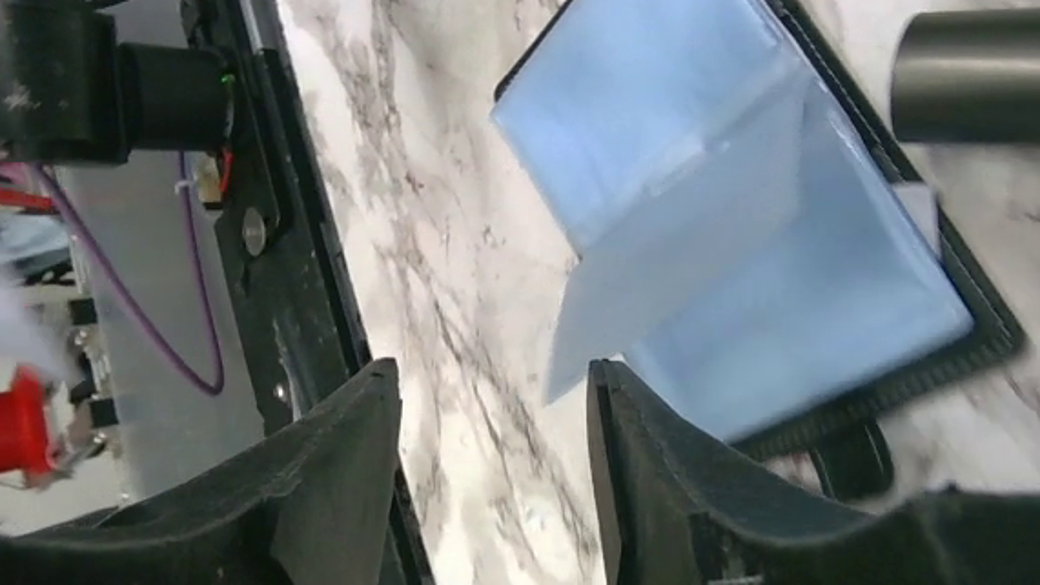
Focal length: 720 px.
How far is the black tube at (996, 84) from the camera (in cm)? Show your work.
Physical size ≈ 2.6 cm
Endpoints: (996, 10), (996, 143)
Apparent size = 143 − 10 = 133 px
Depth = focal length × physical size / apparent size = 720 × 2.6 / 133 = 14.1 cm
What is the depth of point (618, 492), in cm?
12.0
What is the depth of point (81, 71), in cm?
36.2
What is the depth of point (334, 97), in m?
0.369
